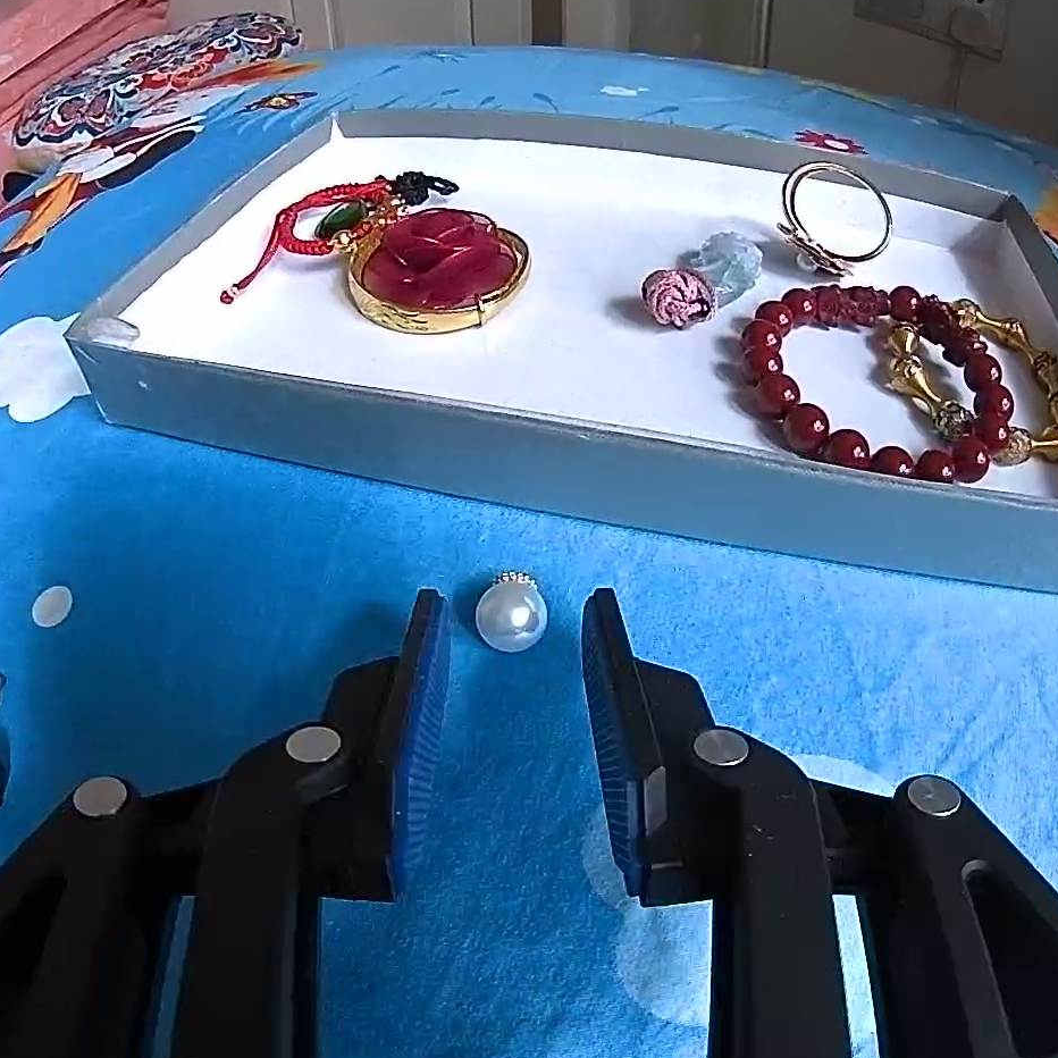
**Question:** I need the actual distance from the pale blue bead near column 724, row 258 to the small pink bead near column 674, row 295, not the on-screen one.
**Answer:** ~3.3 centimetres

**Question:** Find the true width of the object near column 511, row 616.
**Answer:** ~1.4 centimetres

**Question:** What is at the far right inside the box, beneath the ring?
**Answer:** It is a dark red beaded bracelet overlapping a gold-coloured one.

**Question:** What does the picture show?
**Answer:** A black two-jawed gripper is poised around a white pearl-like bead on a blue patterned cloth, in front of a shallow box of jewelry.

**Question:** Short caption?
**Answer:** Gripper reaching for a pearl

